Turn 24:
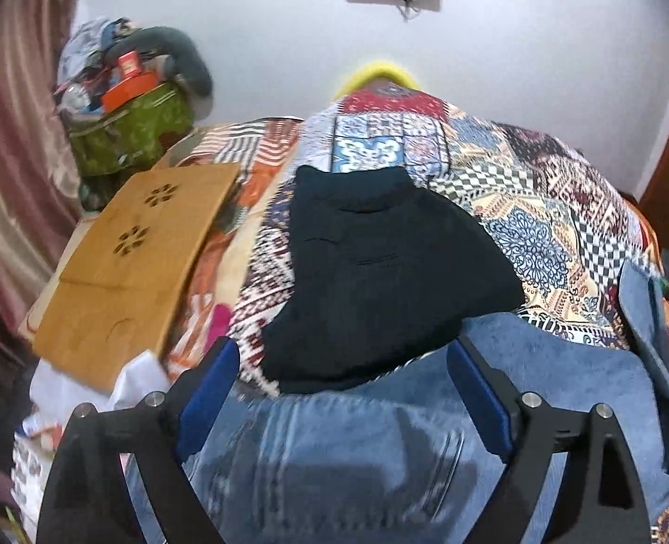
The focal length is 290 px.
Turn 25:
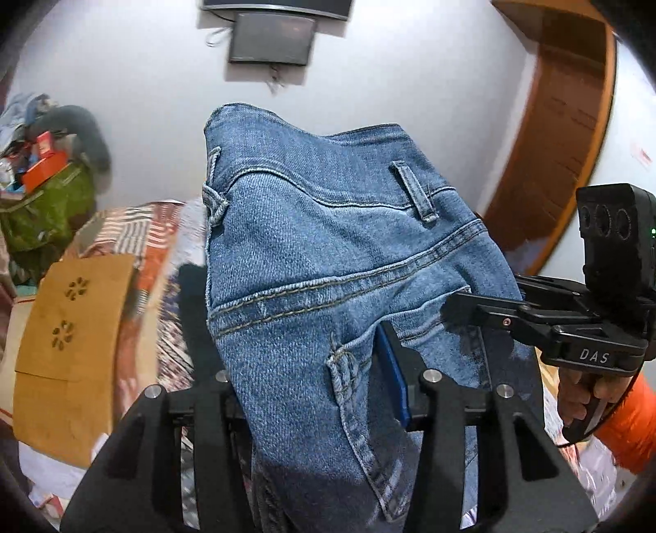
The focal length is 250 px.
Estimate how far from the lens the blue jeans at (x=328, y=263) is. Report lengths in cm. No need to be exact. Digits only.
11

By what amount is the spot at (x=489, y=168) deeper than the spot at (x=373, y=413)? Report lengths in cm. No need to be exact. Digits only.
179

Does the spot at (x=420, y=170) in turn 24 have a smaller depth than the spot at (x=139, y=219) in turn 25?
Yes

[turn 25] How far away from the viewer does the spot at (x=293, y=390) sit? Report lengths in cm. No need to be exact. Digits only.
8

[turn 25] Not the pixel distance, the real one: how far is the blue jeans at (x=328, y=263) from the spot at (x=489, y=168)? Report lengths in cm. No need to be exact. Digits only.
250

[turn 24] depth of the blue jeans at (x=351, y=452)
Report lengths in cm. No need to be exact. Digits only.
17

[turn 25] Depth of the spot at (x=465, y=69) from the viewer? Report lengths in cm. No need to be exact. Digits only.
116

